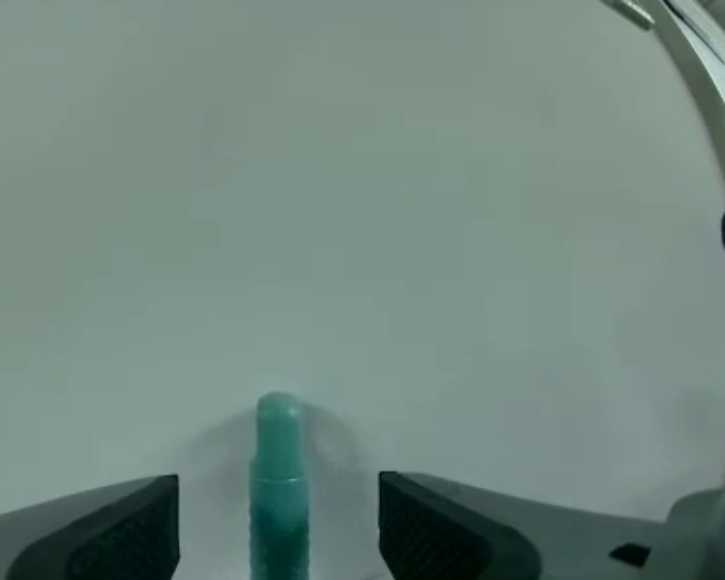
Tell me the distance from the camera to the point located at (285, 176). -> ~13.3 cm
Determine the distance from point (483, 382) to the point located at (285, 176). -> ~13.6 cm
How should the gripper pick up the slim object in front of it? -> Keep it centred between the fingers and close them gently on its sides so it doesn't roll or slip.
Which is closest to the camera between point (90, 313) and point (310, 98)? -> point (90, 313)
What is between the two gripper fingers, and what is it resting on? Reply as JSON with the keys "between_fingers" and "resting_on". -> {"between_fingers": "teal pen-like object", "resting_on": "pale, plain surface"}
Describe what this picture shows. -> A gripper with two dark-padded fingers is open around a teal, pen-like object on a plain, pale surface, with part of a curved metallic edge in the top right corner.
